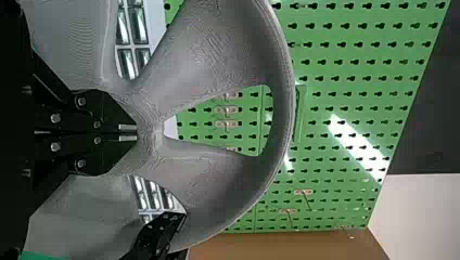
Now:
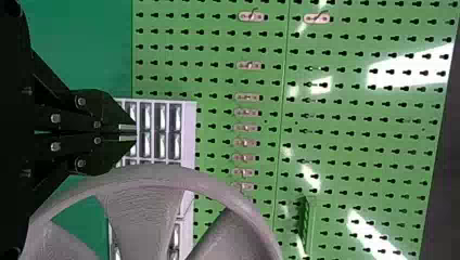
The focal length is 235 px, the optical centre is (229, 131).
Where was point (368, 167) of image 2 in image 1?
[360, 61]
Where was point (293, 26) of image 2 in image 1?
out of view
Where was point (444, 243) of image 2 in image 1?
[419, 137]
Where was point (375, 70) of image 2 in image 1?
out of view
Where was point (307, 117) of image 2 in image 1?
out of view
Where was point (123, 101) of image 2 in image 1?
out of view
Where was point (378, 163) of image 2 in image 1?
[371, 56]
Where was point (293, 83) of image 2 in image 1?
out of view
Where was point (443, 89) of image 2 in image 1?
out of view
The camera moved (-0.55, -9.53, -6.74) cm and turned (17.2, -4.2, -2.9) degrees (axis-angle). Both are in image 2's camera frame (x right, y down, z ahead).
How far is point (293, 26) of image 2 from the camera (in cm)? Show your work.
Same point in image 1: out of view, so can't triangulate
Depth: about 71.9 cm
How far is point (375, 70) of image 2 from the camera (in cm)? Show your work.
Same point in image 1: out of view, so can't triangulate
Depth: about 73.9 cm
